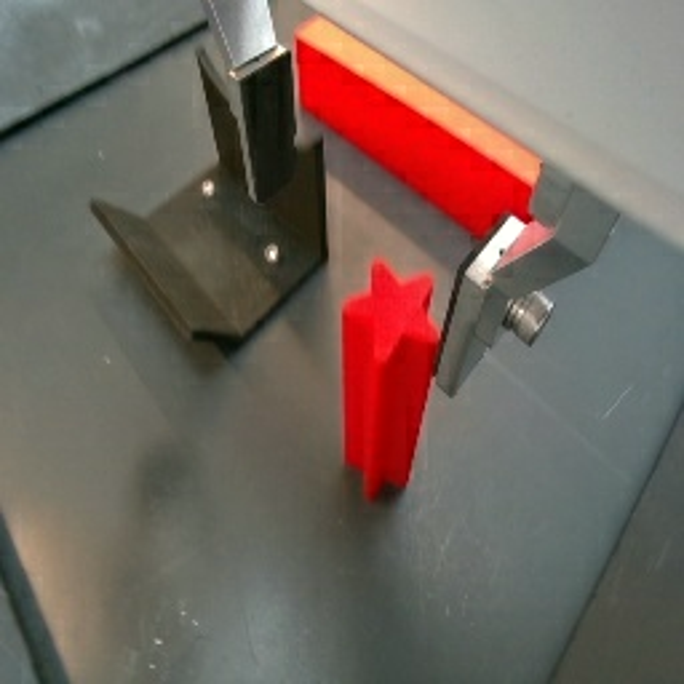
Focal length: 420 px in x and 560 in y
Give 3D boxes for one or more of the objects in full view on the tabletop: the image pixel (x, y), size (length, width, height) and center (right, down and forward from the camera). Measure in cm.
- red star-shaped prism: [388, 335], [3.3, 3.1, 10.1], [1.8, 2.1, 18.7] cm

